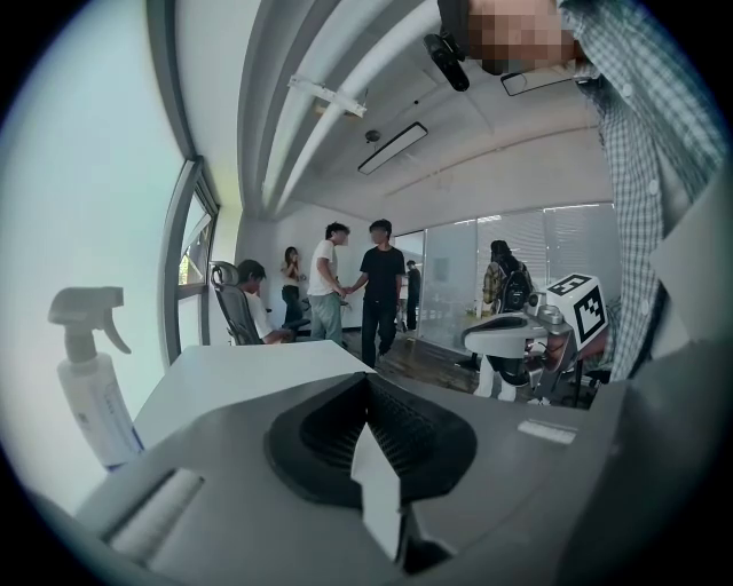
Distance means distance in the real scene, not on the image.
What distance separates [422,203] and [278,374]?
13.088 ft

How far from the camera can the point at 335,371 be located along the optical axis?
0.512 metres

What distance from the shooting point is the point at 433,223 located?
10.694ft

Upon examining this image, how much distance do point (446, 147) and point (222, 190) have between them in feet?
10.523

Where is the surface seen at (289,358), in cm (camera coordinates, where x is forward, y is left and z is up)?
(55.7, 27.1, -24.0)

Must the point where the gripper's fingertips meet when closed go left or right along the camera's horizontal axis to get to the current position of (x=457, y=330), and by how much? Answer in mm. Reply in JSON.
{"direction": "right", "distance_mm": 1610}

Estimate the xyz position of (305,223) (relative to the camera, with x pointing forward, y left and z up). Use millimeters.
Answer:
(2996, 1131, 1250)

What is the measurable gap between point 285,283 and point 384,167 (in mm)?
2867

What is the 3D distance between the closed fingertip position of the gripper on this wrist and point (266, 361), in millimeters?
561

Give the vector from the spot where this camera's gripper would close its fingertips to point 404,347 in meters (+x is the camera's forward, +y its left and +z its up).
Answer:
(2.900, -0.693, -0.976)

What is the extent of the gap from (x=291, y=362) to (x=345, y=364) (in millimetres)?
185

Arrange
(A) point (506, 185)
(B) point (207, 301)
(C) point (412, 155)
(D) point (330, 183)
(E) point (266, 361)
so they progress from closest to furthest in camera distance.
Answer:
(E) point (266, 361) → (B) point (207, 301) → (A) point (506, 185) → (C) point (412, 155) → (D) point (330, 183)

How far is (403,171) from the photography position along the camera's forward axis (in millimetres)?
3034

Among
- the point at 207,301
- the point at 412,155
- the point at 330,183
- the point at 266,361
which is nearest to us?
the point at 266,361

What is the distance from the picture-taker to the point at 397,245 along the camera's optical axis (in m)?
4.158

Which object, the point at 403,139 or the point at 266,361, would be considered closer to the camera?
the point at 266,361

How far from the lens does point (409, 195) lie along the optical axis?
3725 mm

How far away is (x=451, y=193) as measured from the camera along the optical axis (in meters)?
2.877

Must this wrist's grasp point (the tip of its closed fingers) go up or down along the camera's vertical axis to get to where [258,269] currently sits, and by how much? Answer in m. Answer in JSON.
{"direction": "up", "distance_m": 0.216}

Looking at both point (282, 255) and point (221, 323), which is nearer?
point (221, 323)

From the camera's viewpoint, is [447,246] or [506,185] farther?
[447,246]

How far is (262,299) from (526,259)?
13.612ft

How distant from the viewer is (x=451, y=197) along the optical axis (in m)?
2.888

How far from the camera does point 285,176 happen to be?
2.639 m

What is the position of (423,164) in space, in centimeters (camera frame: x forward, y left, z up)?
(278.0, -108.7, 242.2)

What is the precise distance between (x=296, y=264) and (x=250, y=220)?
3.553 ft

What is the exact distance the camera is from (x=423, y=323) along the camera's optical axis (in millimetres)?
3468
